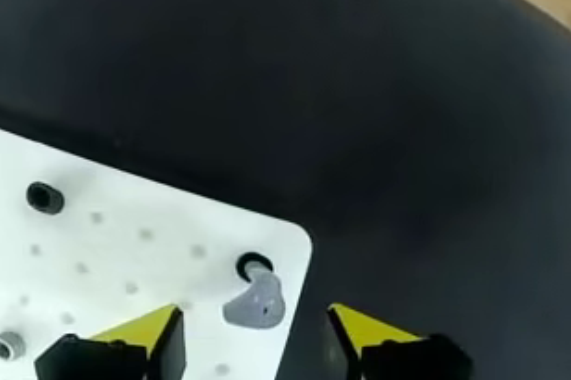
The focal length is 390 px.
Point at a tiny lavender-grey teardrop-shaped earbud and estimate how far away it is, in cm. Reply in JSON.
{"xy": [253, 303], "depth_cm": 10.6}
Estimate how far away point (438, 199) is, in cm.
16.3
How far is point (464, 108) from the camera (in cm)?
17.6
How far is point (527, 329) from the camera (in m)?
0.156
